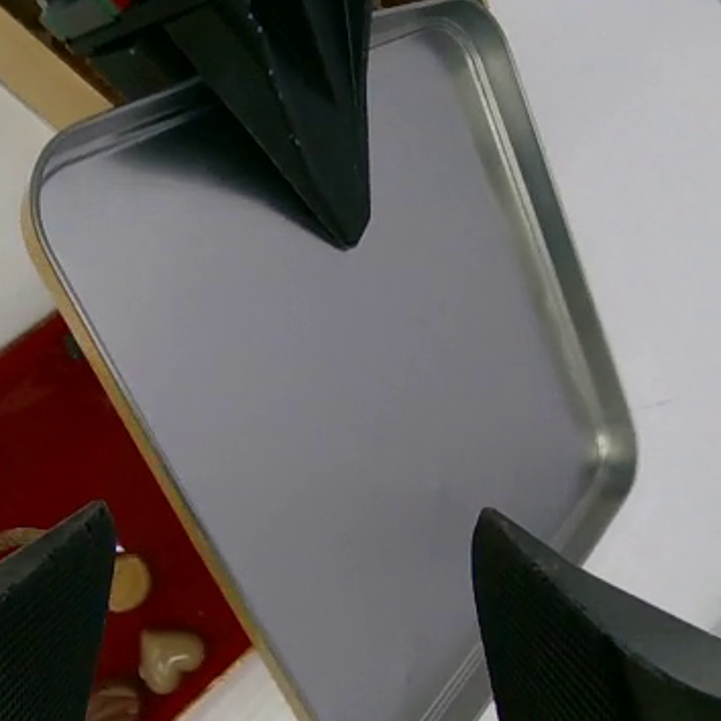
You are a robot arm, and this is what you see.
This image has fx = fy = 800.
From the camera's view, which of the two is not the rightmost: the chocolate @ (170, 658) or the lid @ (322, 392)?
The chocolate

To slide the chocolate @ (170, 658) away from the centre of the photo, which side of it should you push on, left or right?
Right

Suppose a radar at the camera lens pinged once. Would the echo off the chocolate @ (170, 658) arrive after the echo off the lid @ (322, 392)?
Yes

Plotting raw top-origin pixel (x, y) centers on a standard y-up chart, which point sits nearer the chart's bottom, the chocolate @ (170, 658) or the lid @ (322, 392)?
The lid

